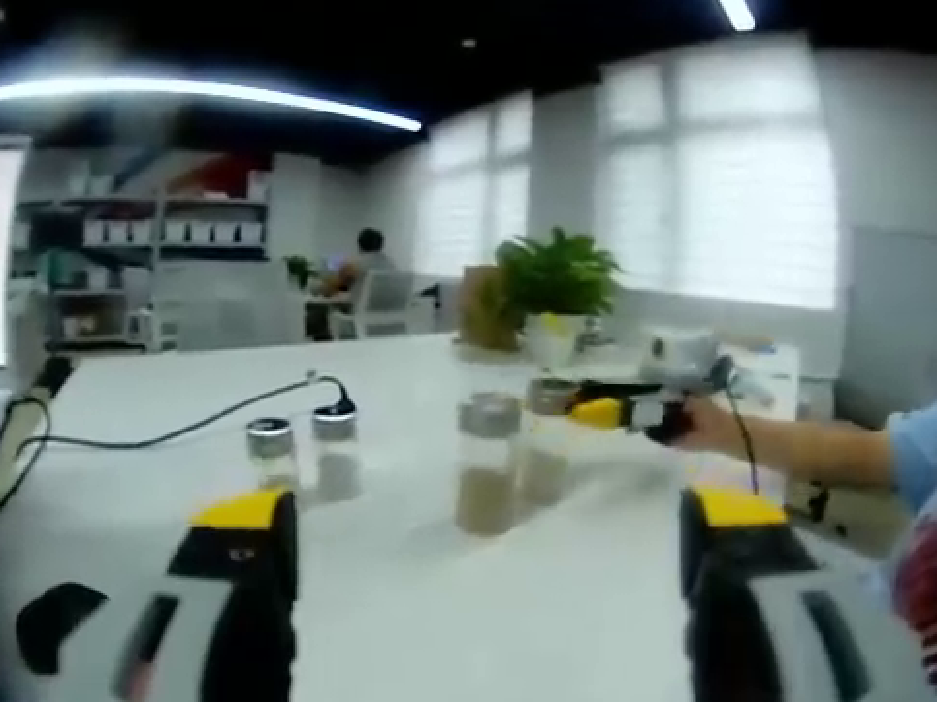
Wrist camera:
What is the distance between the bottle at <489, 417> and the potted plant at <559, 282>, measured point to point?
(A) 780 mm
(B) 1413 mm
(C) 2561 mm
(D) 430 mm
(A)
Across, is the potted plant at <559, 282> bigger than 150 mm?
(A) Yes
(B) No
(A)
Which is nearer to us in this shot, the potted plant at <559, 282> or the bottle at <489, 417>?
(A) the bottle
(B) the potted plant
(A)
